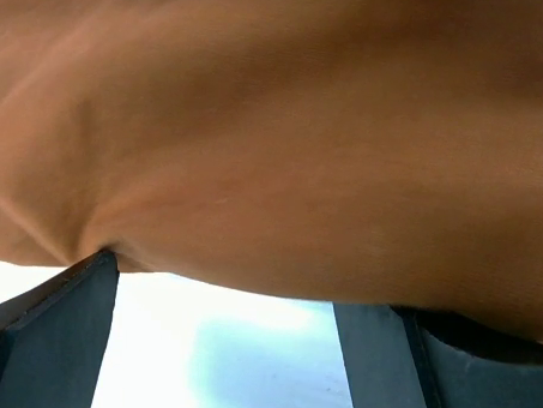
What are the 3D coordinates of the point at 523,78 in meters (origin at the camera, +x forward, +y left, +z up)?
(0.120, -0.062, 0.031)

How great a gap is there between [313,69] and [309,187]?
0.116 ft

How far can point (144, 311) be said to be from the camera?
8.14 inches

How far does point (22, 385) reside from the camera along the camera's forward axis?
0.271 ft

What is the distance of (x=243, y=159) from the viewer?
13.8cm

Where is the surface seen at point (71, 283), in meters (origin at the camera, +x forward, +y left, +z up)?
(0.110, 0.048, -0.019)

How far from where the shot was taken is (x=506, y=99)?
0.120 metres

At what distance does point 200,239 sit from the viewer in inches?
5.29

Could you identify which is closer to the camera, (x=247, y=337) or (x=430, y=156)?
(x=430, y=156)

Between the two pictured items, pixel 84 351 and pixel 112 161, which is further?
pixel 112 161

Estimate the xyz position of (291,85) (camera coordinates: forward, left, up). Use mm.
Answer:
(138, -6, 34)

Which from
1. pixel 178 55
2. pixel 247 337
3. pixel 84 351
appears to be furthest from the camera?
pixel 247 337

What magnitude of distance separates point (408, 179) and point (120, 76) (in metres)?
0.094

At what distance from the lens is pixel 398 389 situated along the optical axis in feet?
0.289

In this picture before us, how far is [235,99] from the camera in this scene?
0.467 ft

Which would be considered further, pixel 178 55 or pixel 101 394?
pixel 101 394

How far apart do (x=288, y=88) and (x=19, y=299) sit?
0.089 metres

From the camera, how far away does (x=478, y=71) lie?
12.4 centimetres

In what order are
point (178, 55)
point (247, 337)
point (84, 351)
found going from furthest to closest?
1. point (247, 337)
2. point (178, 55)
3. point (84, 351)

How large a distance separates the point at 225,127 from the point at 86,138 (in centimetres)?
4.9

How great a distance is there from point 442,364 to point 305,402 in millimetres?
116

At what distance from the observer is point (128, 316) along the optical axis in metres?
0.210

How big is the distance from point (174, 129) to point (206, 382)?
0.108 m
